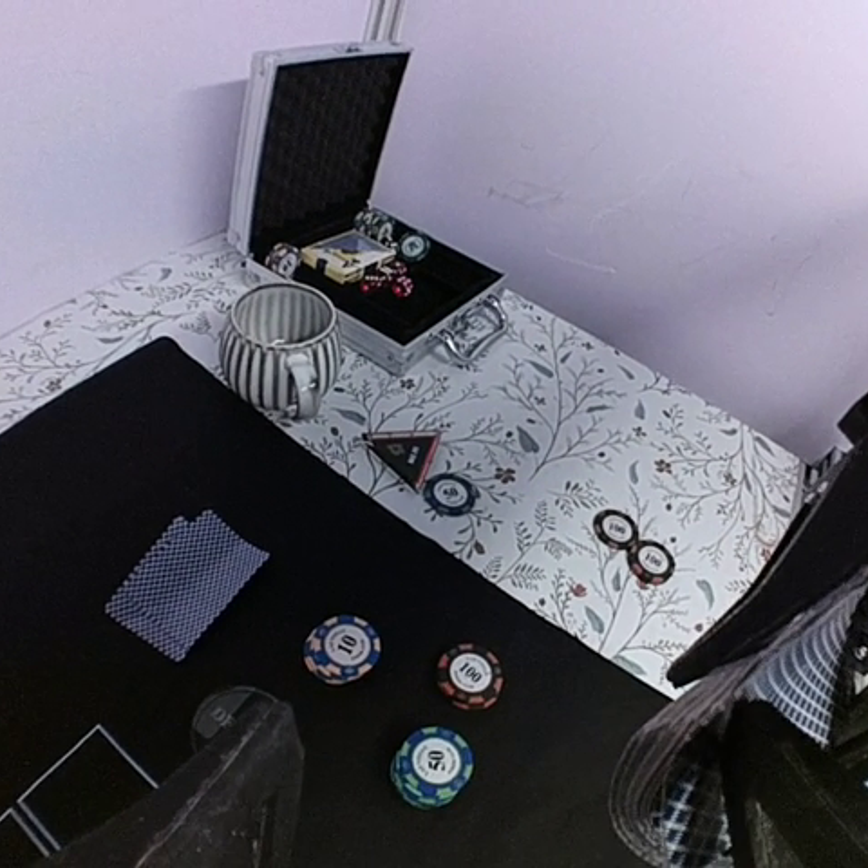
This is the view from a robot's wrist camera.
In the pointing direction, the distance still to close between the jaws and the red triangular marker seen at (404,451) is 14.5 inches.
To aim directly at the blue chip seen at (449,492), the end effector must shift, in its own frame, down.
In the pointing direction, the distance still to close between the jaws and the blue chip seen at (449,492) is 13.5 inches.
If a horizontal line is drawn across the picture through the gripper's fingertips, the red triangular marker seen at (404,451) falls above it.
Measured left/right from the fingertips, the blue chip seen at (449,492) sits 1.9 inches to the left.
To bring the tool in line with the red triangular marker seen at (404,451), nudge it left.
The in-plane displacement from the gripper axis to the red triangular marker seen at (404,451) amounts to 3.4 inches to the left and 5.5 inches down.
